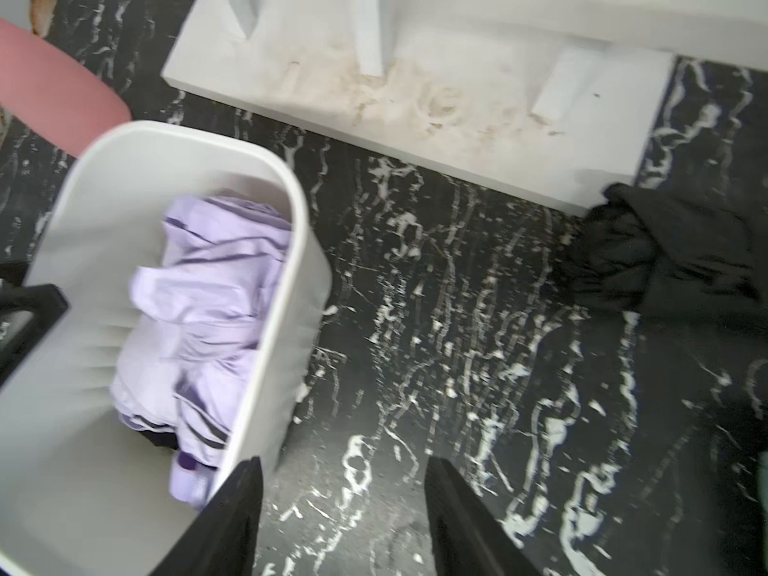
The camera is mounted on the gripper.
Prompt: How much further along its pointing direction must the tool tip go to reach the level of the white storage box at pixel (68, 507)?
Response: approx. 68 mm

Prompt: Is the target, the white storage box at pixel (68, 507), left or right of where the fingers are?
Response: left

Prompt: In the tool frame, what's the up-or-down component of the offset to the white storage box at pixel (68, 507) from the tool axis?
Response: down 128 mm

